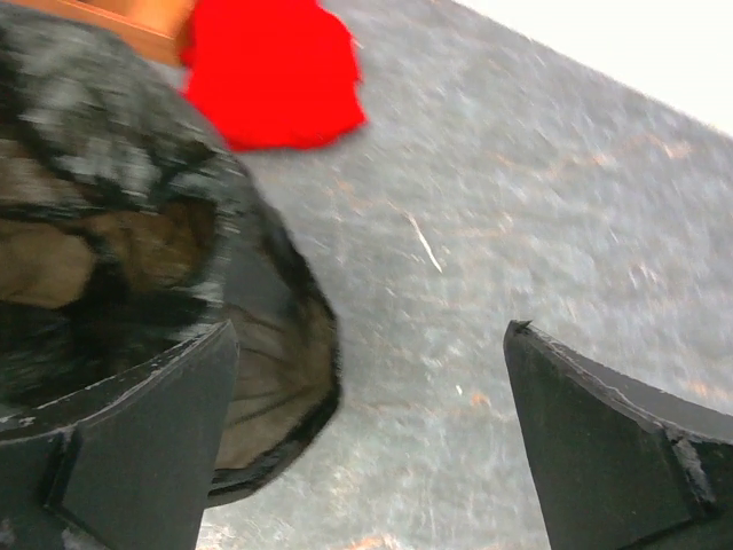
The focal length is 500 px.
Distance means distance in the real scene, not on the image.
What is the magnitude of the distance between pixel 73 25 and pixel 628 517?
0.863 ft

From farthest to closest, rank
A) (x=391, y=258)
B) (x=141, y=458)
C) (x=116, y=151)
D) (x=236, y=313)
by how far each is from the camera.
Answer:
1. (x=391, y=258)
2. (x=116, y=151)
3. (x=236, y=313)
4. (x=141, y=458)

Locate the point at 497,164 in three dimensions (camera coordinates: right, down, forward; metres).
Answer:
(0.147, -0.124, 0.552)

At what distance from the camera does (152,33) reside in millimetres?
502

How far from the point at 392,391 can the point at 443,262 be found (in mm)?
141

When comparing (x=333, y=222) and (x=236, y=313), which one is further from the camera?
(x=333, y=222)

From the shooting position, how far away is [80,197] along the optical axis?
0.237 metres

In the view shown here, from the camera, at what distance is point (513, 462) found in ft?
1.525

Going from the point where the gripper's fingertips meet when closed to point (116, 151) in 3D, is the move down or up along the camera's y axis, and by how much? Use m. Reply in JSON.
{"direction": "up", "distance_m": 0.072}

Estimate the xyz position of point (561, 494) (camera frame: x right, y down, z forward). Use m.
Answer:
(0.043, 0.048, 0.106)

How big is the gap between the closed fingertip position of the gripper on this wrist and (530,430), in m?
0.052

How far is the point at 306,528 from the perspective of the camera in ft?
1.413

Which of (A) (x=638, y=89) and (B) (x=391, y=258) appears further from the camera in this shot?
(A) (x=638, y=89)

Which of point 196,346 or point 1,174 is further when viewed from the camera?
point 1,174

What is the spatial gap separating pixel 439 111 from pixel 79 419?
543mm

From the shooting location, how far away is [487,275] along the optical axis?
514mm

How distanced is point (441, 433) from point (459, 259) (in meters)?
0.175

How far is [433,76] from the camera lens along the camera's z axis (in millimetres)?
575

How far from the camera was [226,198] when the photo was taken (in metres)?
0.200

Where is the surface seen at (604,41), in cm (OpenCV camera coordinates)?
(28.9, -28.3, 59.2)

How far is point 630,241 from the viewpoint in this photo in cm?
54.4

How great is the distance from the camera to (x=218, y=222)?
0.660 ft

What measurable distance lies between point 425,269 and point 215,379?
393 millimetres

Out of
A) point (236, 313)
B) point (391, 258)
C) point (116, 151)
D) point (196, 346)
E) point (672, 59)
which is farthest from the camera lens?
point (672, 59)

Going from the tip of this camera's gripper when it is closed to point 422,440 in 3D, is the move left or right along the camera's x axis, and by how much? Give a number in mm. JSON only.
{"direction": "right", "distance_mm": 51}

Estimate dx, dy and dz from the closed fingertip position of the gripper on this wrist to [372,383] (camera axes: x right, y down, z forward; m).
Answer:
(0.005, 0.086, 0.322)

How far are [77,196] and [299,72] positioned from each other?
0.331 meters
